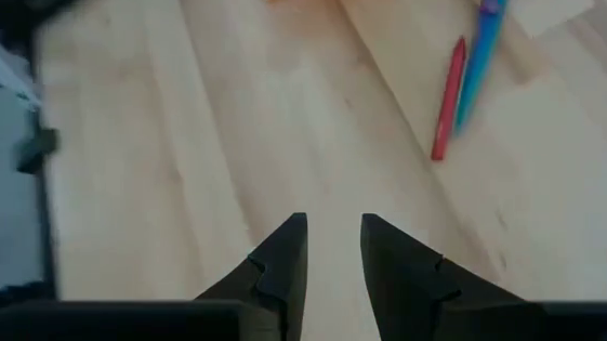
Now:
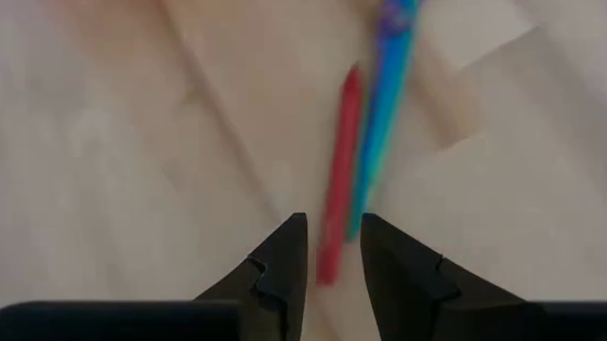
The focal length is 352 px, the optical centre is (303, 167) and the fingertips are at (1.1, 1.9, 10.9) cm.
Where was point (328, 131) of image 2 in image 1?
[442, 76]
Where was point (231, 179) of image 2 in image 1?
[383, 106]
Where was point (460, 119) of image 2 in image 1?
[532, 68]
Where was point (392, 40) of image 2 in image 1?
[487, 19]
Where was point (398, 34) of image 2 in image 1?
[493, 14]
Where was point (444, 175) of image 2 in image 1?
[517, 101]
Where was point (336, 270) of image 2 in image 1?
[445, 152]
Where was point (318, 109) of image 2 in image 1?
[436, 64]
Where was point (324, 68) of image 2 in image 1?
[439, 39]
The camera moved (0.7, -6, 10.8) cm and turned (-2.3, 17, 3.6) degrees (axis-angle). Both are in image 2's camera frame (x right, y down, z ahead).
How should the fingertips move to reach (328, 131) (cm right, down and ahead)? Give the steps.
Same point in image 1: (442, 76)
Lens distortion: small
With the camera's turn undone = (442, 76) rotated by (2.3, -17, -3.6) degrees = (326, 62)
Disparity in y = 62 - 131 = -69 px
Pixels from centre = 62 - 167 = -105 px
Depth = (focal length × move down - pixels from centre × move ahead) / disparity = (352 × (-6) - (-105) × 10.8) / (-69) = (-2112 - (-1134)) / (-69) = -978 / (-69) = 14.2 cm
Right of the camera = (x - centre x) × depth / focal length = (328 - 303) × 14.2 / 352 = 1.0 cm
Down from the camera = (y - centre y) × depth / focal length = (131 - 167) × 14.2 / 352 = -1.5 cm
From the fingertips = (right, down, depth) - fingertips = (1.0, -1.5, 14.2) - (1.1, 1.9, 10.9) = (-0.1, -3.4, 3.3) cm
Between the fingers? no
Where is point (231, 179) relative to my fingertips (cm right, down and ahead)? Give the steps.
Same point in image 1: (383, 106)
Lens distortion: small
With the camera's turn undone = (383, 106) rotated by (2.3, -17, -3.6) degrees = (273, 91)
Disparity in y = 91 - 179 = -88 px
Pixels from centre = 91 - 167 = -76 px
Depth = (focal length × move down - pixels from centre × move ahead) / disparity = (352 × (-6) - (-76) × 10.8) / (-88) = (-2112 - (-820.8)) / (-88) = -1291.2 / (-88) = 14.7 cm
Right of the camera = (x - centre x) × depth / focal length = (231 - 303) × 14.7 / 352 = -3.0 cm
Down from the camera = (y - centre y) × depth / focal length = (179 - 167) × 14.7 / 352 = 0.5 cm
From the fingertips = (right, down, depth) - fingertips = (-3.0, 0.5, 14.7) - (1.1, 1.9, 10.9) = (-4.1, -1.4, 3.8) cm
Between the fingers? no
